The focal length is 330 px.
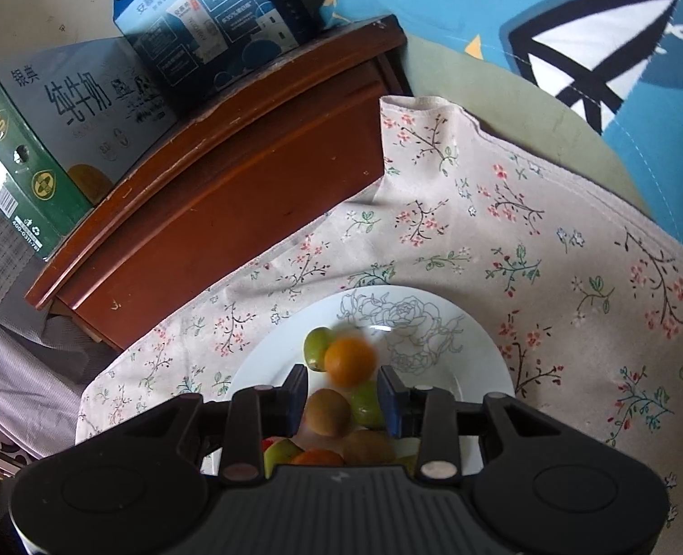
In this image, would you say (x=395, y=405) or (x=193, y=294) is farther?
(x=193, y=294)

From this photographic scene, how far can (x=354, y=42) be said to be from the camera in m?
0.228

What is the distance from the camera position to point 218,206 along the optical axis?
0.302 metres

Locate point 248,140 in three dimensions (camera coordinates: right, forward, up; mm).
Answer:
(-81, 270, 121)

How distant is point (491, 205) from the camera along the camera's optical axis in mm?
223

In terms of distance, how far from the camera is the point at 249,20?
342 millimetres

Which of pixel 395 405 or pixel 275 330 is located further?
pixel 275 330

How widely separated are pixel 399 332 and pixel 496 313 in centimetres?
6.7

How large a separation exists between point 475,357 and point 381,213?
16.8cm

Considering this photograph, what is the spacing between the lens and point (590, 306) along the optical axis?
0.156 metres

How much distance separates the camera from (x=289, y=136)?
280 millimetres

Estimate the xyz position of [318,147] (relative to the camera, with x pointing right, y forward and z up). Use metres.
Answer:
(-0.021, 0.295, 0.120)

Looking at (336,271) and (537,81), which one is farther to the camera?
(336,271)

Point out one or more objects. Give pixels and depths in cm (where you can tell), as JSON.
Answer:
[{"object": "white plate", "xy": [479, 346], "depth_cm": 18.2}, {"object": "green carton", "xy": [31, 170]}, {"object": "dark wooden cabinet", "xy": [235, 206], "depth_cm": 30.7}, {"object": "blurred orange", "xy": [349, 362]}, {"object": "blue carton", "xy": [217, 30], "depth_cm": 35.3}, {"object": "brown kiwi", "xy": [328, 410], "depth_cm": 18.5}]

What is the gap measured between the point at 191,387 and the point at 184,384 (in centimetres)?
1.3

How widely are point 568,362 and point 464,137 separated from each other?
16.8 cm

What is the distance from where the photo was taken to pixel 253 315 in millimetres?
300

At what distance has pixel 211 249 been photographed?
1.080ft
